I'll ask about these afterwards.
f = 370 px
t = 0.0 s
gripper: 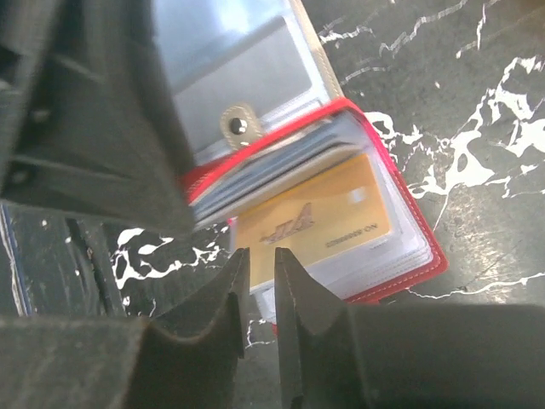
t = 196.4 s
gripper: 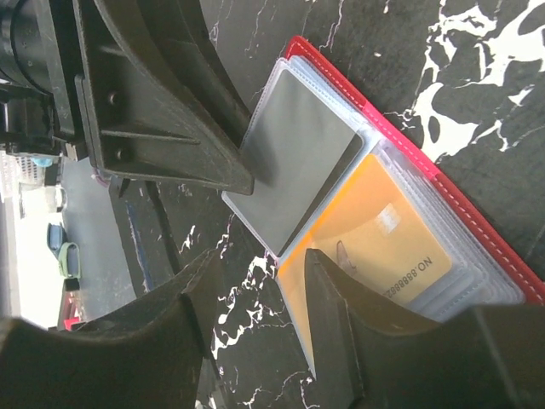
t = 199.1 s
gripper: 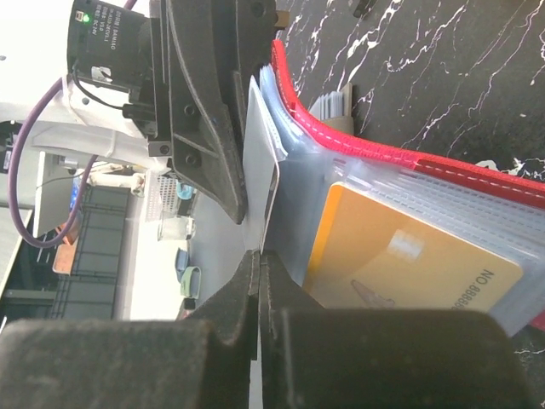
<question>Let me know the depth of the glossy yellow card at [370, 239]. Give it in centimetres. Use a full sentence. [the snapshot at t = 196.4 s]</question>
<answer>The camera sees the glossy yellow card at [370, 239] at a depth of 14.2 centimeters.</answer>
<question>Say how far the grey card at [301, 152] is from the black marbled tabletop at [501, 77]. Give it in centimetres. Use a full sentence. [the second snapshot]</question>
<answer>A string stretched from the grey card at [301, 152] to the black marbled tabletop at [501, 77] would measure 8.5 centimeters.</answer>
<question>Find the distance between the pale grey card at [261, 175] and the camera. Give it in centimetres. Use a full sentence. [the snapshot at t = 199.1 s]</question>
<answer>The z-distance from the camera to the pale grey card at [261, 175] is 13.9 centimeters.</answer>
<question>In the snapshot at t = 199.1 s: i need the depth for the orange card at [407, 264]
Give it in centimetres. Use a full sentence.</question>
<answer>The orange card at [407, 264] lies at roughly 10.8 centimeters from the camera.</answer>
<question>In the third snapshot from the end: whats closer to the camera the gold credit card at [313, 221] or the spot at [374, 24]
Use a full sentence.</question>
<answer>Of the gold credit card at [313, 221] and the spot at [374, 24], nearest the camera position is the gold credit card at [313, 221].</answer>
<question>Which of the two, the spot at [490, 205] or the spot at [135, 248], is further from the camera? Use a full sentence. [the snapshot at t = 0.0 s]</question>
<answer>Of the spot at [490, 205] and the spot at [135, 248], the one farther from the camera is the spot at [135, 248].</answer>
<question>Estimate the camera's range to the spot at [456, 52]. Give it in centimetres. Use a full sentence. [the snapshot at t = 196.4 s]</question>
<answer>Judging by eye, the spot at [456, 52] is 13.2 centimeters from the camera.</answer>
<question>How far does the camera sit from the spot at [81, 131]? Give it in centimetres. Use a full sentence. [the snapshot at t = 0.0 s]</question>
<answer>The estimated depth of the spot at [81, 131] from the camera is 13.3 centimeters.</answer>
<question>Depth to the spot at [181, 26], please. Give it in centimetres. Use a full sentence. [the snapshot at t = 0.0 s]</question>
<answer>Judging by eye, the spot at [181, 26] is 22.7 centimeters from the camera.</answer>
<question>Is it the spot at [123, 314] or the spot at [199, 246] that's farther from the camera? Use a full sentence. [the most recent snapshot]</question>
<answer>From the camera's viewpoint, the farther of the spot at [123, 314] and the spot at [199, 246] is the spot at [123, 314].</answer>
